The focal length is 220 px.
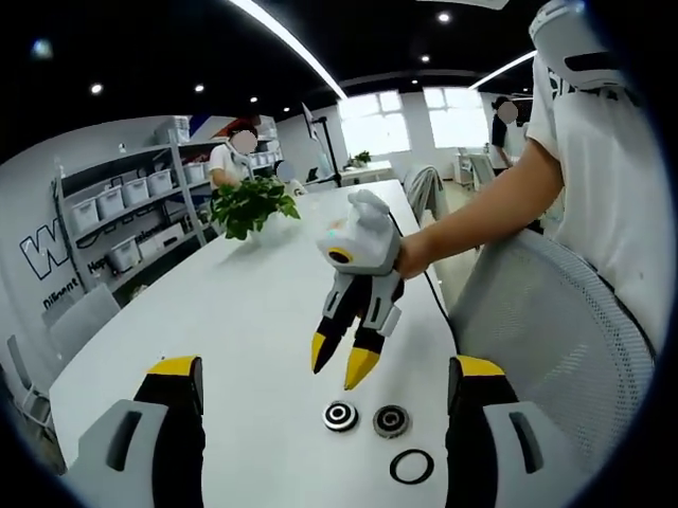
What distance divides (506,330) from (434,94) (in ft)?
20.807

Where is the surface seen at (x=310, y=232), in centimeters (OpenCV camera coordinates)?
(-9.9, -11.0, 94.3)

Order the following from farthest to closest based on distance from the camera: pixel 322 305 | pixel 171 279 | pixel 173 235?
pixel 173 235 > pixel 171 279 > pixel 322 305

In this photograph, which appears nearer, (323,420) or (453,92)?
(323,420)

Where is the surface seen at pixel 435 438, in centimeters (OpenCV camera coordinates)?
(11.6, 20.7, 17.4)

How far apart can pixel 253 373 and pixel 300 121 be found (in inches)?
244.35

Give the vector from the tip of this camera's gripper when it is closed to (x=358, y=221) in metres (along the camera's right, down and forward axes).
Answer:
(0.020, -0.094, 0.097)

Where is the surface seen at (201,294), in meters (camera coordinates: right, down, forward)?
(-0.424, 0.117, 0.624)

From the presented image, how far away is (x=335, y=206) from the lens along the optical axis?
1283mm

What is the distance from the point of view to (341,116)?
16.415 feet

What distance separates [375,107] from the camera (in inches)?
185.91

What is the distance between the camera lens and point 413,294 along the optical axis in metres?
0.430

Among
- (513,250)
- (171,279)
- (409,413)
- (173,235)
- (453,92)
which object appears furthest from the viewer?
(453,92)

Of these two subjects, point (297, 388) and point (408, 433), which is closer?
point (408, 433)

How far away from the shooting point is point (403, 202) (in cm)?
108.3

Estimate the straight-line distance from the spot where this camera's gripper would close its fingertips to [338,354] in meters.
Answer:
0.241

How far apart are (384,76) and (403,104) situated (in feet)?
3.521

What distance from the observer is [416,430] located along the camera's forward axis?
0.193 m

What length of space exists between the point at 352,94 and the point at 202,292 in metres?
5.934

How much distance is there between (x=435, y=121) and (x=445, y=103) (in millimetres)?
640

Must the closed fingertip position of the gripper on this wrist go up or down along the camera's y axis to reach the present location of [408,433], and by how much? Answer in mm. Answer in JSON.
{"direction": "down", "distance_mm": 146}

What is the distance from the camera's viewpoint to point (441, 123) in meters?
4.502

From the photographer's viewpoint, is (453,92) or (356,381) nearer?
(356,381)

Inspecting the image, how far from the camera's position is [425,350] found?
0.987ft

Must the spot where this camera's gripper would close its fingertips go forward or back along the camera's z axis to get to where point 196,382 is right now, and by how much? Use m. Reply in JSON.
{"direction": "back", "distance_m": 0.036}

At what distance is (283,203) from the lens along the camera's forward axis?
87.6cm

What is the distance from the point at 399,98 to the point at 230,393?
626.2cm
